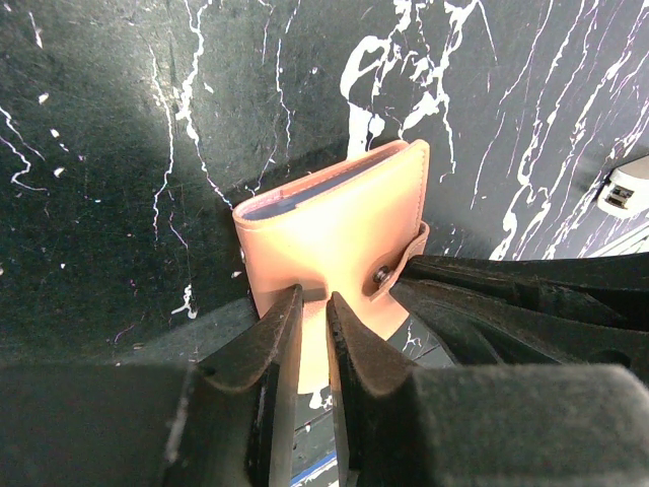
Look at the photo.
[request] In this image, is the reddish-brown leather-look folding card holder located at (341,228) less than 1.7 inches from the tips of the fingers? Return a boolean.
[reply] true
